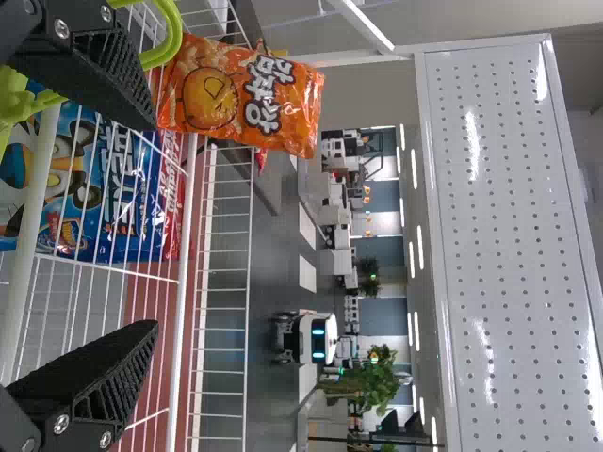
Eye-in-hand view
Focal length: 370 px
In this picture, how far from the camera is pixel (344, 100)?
approximately 219 cm
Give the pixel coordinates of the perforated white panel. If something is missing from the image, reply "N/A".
(514, 234)
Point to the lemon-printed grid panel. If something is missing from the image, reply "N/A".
N/A
